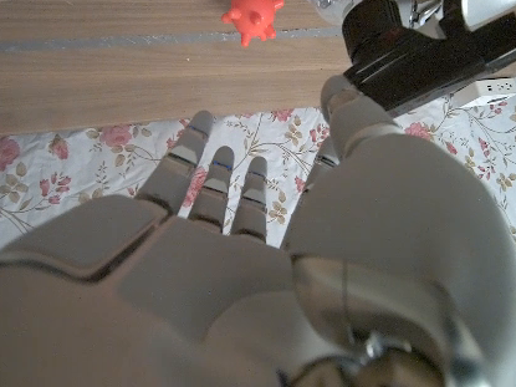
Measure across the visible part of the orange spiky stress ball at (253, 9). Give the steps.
Real size ≈ 4.9 cm
Edge pixels: (231, 4), (275, 15)
Size in pixels = sqrt((275 - 231)^2 + (15 - 4)^2) = 45 px
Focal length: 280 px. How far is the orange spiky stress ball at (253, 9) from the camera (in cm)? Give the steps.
Depth = focal length * real size / size in pixels = 280 * 4.9 / 45 = 30.5 cm
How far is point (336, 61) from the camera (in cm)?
51.1
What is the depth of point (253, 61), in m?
0.459
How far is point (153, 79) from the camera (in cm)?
45.1
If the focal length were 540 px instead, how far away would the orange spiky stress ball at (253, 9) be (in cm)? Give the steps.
Depth = focal length * real size / size in pixels = 540 * 4.9 / 45 = 58.8 cm
